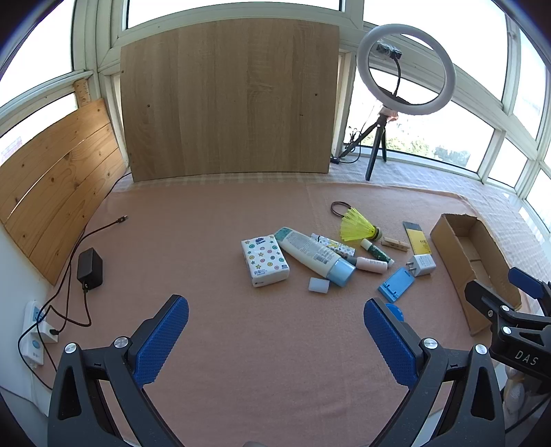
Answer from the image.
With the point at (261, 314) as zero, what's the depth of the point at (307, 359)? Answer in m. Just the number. -0.043
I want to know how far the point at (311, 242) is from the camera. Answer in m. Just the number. 0.334
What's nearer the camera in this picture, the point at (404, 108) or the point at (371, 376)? point at (371, 376)
